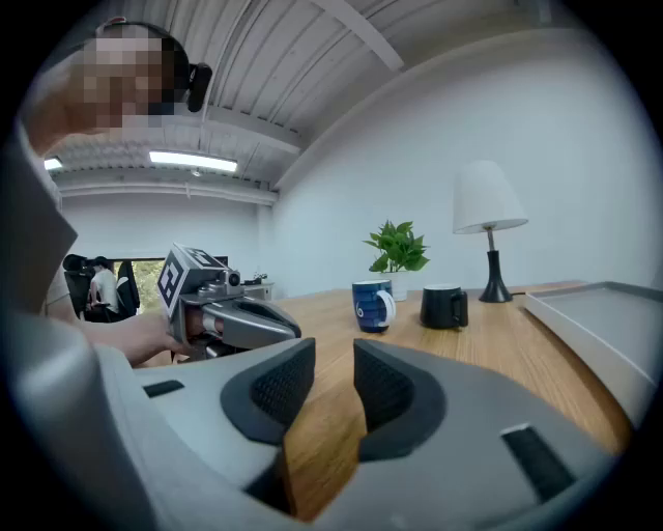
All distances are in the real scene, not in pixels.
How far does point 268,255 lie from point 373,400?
10.750 ft

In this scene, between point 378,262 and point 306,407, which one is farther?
point 378,262

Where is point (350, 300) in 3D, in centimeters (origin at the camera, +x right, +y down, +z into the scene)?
(6.8, 14.4, 59.6)

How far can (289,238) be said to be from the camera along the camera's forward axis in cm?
248.4

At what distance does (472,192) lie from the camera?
28.9 centimetres

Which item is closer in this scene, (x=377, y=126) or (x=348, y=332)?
(x=348, y=332)

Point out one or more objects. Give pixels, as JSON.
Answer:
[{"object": "grey rectangular tray", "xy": [611, 319]}]

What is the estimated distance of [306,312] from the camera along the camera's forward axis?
45.8 cm

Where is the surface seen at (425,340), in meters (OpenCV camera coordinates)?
(0.142, 0.120, 0.207)

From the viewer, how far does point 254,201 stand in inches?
110.41

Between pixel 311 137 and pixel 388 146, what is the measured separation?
4.141ft

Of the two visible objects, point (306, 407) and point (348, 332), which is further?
point (348, 332)

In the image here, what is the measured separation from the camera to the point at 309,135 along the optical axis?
186.7cm

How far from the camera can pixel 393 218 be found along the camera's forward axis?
1215mm

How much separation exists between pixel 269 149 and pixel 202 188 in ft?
4.39

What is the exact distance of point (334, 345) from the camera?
0.23 meters

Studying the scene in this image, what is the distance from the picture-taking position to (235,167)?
5.728 feet

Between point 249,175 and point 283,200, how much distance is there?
1094mm
